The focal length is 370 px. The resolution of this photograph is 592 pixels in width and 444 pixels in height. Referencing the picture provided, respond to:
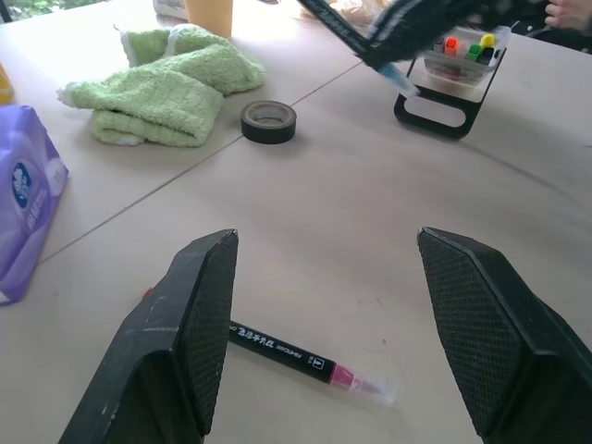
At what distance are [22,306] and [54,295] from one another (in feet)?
0.050

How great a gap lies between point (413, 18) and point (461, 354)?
7.14 inches

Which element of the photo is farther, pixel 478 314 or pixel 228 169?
pixel 228 169

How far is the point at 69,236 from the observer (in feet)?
0.740

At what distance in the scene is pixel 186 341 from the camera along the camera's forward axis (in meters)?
0.060

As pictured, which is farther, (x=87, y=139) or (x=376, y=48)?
(x=87, y=139)

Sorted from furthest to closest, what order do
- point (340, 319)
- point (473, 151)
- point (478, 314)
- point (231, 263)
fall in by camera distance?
point (473, 151) → point (340, 319) → point (231, 263) → point (478, 314)

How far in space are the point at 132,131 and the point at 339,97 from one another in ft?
0.699

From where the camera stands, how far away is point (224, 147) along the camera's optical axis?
30.9 centimetres

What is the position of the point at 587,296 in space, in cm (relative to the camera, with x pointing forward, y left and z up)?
(22.4, -18.3, -4.6)

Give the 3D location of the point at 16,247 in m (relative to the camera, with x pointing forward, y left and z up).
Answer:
(0.193, 0.149, -0.013)

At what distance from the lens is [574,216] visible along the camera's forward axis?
0.918ft

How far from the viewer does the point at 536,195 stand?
0.296 metres

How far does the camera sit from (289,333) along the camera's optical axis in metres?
0.192

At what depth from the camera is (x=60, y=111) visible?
1.060ft

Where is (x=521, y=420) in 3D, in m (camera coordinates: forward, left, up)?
(0.062, -0.039, -0.034)

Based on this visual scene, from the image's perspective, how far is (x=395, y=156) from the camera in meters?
0.321

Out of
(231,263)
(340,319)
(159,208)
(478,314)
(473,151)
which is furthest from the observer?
(473,151)

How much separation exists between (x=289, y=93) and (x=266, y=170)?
0.136 metres

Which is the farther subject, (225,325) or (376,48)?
(376,48)

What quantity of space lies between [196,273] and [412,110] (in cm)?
35.2

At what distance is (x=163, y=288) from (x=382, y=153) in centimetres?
28.5

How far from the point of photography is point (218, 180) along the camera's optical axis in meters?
0.278
